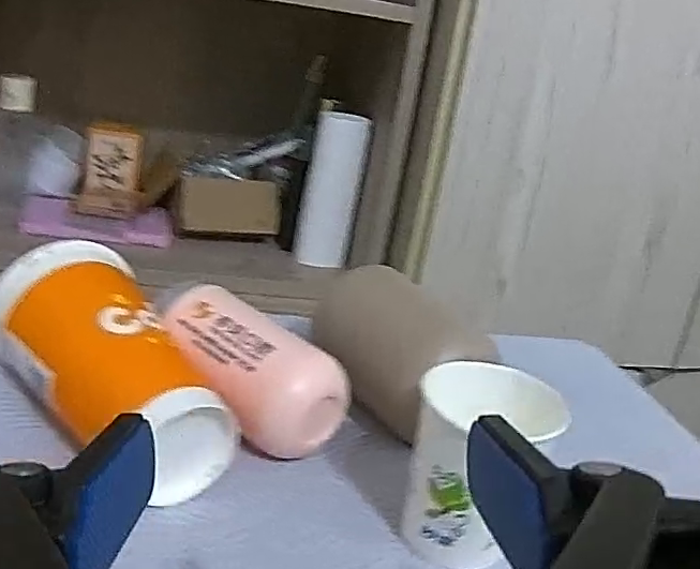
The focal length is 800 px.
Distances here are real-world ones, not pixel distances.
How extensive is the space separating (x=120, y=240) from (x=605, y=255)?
0.549 m

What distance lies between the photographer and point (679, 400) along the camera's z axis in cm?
100.8

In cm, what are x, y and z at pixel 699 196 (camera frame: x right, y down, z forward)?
(41.6, -10.0, 88.5)

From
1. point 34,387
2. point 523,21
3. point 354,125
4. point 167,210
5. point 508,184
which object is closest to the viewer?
point 34,387

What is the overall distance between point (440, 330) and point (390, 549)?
0.130m

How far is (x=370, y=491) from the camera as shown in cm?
40.4

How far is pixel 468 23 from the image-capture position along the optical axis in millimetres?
744

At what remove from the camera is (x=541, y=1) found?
75.0 cm

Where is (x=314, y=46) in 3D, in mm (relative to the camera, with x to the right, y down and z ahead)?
(-46, -320, 1046)

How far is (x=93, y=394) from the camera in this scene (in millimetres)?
350

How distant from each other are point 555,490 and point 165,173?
0.925 m

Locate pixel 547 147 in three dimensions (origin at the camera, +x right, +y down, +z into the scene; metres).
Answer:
(0.207, -0.142, 0.813)

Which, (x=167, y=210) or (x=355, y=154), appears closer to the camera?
(x=355, y=154)

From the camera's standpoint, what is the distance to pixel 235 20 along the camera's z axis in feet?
3.301

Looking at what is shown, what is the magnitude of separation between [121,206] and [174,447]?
0.614m

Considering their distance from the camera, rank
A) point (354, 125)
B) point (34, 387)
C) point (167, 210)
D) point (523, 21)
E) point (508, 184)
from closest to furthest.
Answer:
point (34, 387), point (523, 21), point (508, 184), point (354, 125), point (167, 210)

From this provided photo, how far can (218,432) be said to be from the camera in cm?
36.3

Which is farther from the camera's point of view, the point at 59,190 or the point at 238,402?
the point at 59,190

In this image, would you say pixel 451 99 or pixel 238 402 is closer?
pixel 238 402

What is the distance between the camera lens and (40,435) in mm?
383

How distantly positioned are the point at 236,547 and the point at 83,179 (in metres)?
0.720

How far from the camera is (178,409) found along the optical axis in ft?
1.107

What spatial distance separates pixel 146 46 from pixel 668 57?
2.126 feet
